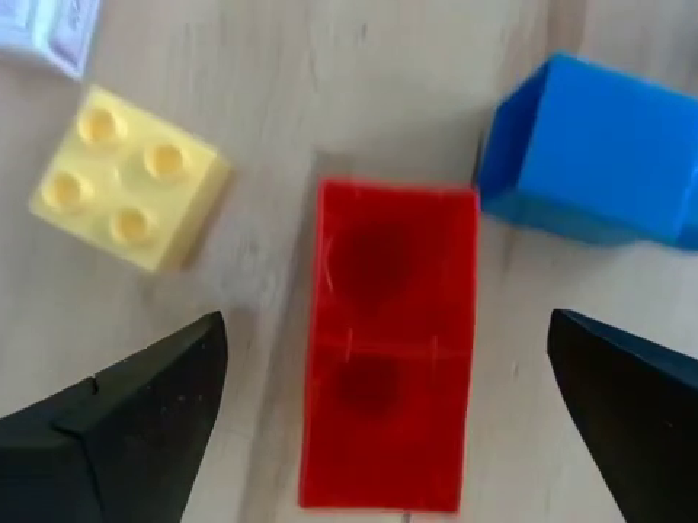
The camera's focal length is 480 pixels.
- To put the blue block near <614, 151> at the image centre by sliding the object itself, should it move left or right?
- Left
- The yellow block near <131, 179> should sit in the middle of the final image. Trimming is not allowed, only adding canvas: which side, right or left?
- Left
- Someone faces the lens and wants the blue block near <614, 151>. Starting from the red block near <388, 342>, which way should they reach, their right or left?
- Left
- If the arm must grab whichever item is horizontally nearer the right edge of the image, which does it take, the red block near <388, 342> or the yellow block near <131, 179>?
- The red block
